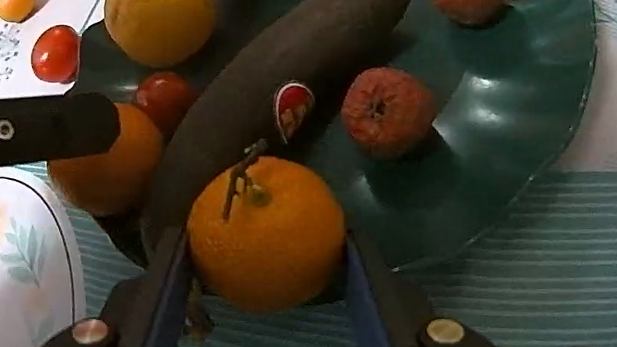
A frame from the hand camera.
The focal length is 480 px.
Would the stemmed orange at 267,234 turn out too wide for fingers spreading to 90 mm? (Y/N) N
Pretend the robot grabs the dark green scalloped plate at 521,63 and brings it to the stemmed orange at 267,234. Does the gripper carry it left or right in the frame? left
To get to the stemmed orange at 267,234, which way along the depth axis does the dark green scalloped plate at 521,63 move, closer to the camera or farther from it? closer
